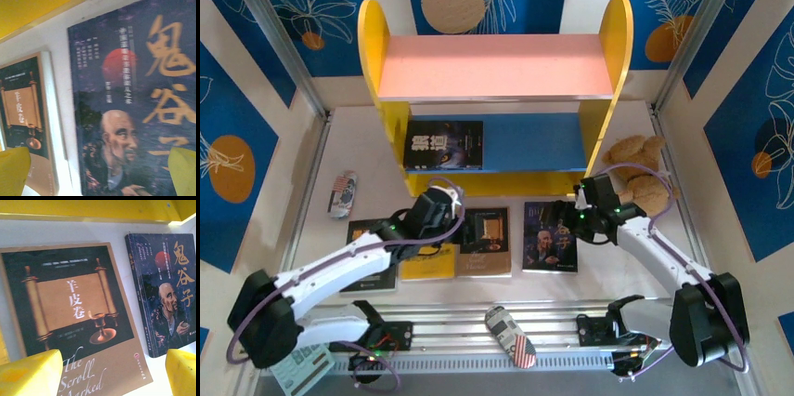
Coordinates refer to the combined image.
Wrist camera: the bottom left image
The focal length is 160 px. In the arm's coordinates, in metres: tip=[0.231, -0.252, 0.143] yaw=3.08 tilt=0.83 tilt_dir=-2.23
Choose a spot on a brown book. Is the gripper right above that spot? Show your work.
Brown book: at (74, 306)
Going straight down, the gripper lands at: (64, 345)
Offset right in the picture ≈ 0.009 m
Offset up in the picture ≈ 0.047 m
Picture right, in the arm's axes = (cos(yaw), sin(yaw)) = (cos(3.08), sin(3.08)) = (-0.998, 0.062)
Picture up, in the arm's axes = (-sin(yaw), cos(yaw)) = (-0.062, -0.998)
Move = offset right × picture right + offset up × picture up = 0.009 × (-0.998, 0.062) + 0.047 × (-0.062, -0.998) = (-0.012, -0.046) m
Goal = tip + move = (0.231, -0.252) + (-0.012, -0.046) = (0.219, -0.298) m
Length of the move = √((-0.012)² + (-0.046)²) = 0.048 m
Lined up (within 0.02 m)? 0.048 ≥ 0.02, so no
